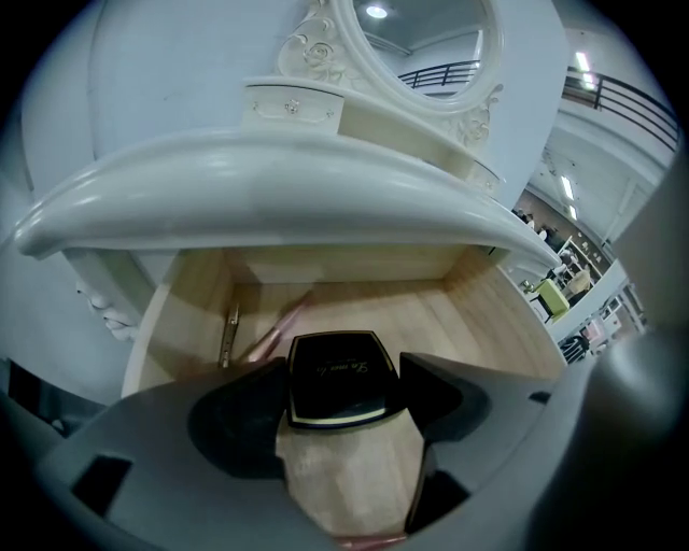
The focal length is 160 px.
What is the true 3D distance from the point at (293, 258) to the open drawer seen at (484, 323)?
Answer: 24.5 cm
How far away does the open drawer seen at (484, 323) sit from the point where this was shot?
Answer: 16.8 cm
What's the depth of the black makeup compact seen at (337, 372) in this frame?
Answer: 7.9 cm
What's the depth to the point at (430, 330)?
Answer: 16.8 cm
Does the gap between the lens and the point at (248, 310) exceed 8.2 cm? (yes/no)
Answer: yes
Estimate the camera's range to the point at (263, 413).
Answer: 5.3 cm
